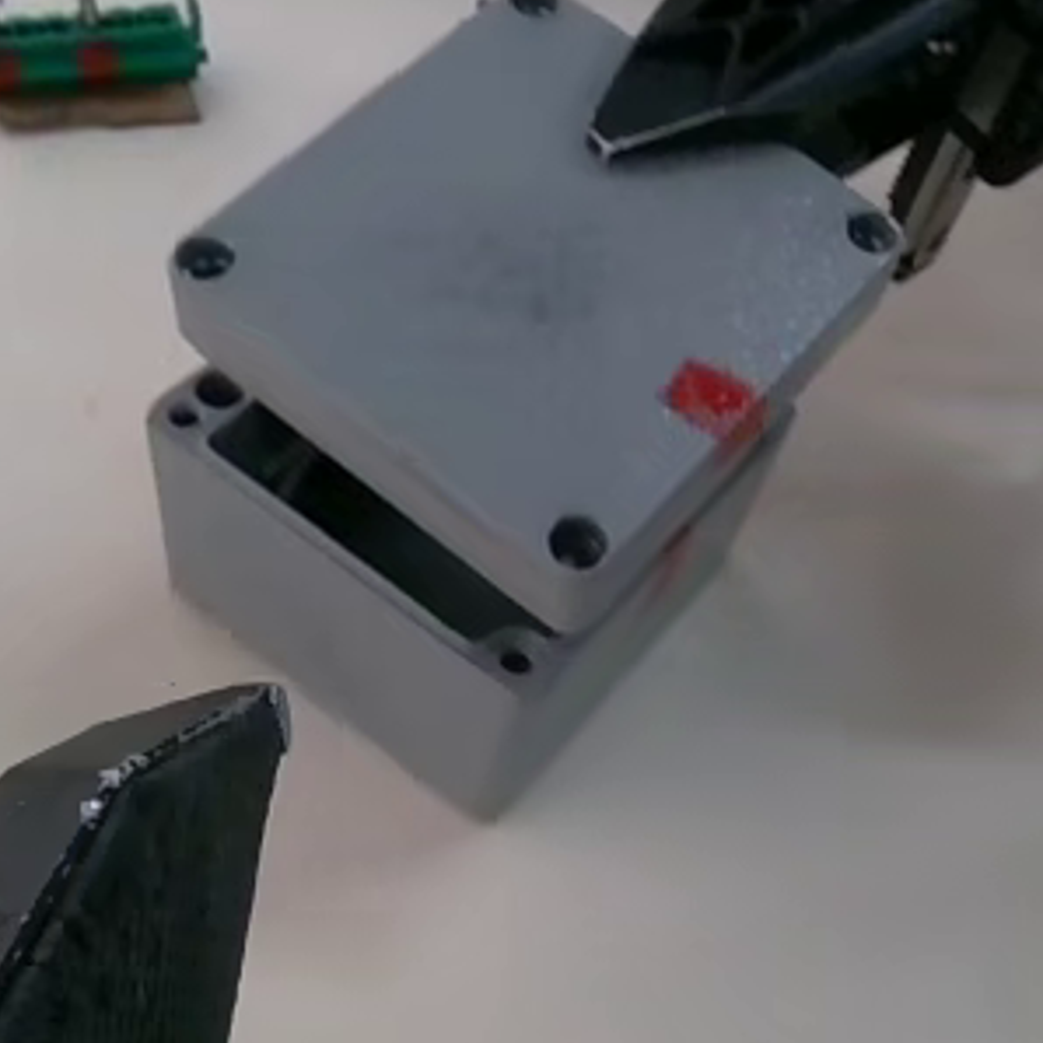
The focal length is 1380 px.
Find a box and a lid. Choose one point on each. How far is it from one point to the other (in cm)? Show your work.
Box: at (425, 624), depth: about 18.1 cm
Lid: at (516, 299), depth: about 17.8 cm
Offset in the image plane: about 4.4 cm
Depth offset = 18.1 - 17.8 = 0.3 cm
Total distance = sqrt(offset in the image plane^2 + depth offset^2) = sqrt(4.4^2 + 0.3^2) = 4.4 cm
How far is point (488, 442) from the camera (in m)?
0.17
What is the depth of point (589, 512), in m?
0.17
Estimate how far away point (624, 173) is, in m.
0.19
